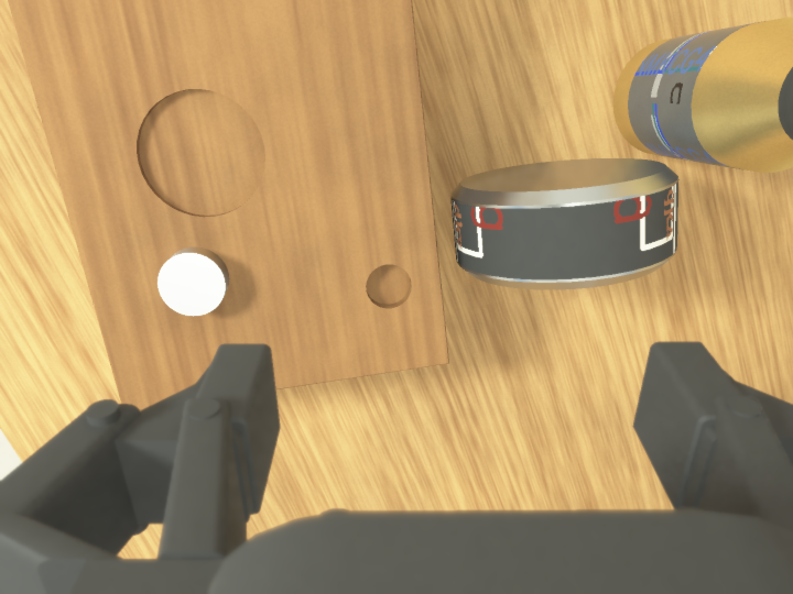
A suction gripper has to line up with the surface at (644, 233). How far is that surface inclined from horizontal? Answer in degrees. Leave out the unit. 20
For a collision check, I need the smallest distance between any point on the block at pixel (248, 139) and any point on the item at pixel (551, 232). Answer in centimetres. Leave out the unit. 1
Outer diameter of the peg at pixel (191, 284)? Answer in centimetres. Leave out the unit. 2
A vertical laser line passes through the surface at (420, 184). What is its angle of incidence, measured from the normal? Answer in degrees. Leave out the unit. 0
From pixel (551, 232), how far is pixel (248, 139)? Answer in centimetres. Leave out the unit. 11
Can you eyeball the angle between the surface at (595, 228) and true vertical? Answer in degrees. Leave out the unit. 88
